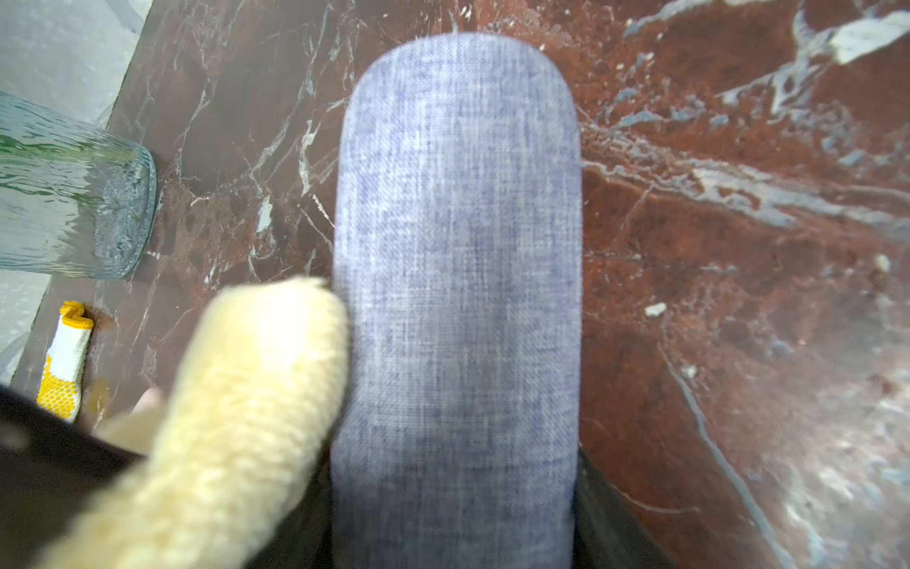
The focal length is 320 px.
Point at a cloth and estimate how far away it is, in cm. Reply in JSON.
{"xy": [459, 208], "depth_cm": 7.1}
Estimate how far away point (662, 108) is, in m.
0.10
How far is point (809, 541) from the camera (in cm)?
7.2
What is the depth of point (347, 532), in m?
0.07
